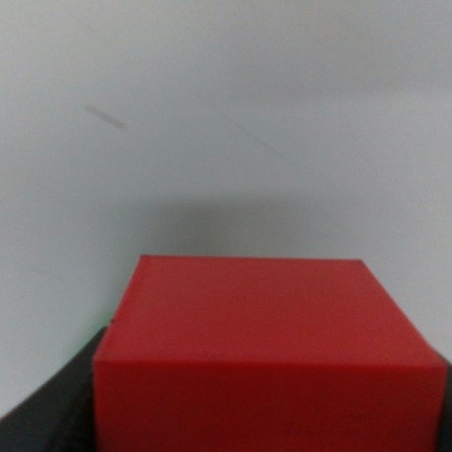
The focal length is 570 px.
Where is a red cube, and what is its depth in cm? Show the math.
Location: (268, 352)
Endpoints: (96, 354), (437, 354)
Size in pixels = 437 - 96 = 341 px
True size: about 5.4 cm
Depth = focal length * true size / size in pixels = 570 * 5.4 / 341 = 9.0 cm
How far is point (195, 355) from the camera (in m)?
0.08
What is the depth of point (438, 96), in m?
0.20
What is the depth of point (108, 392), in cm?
8.6
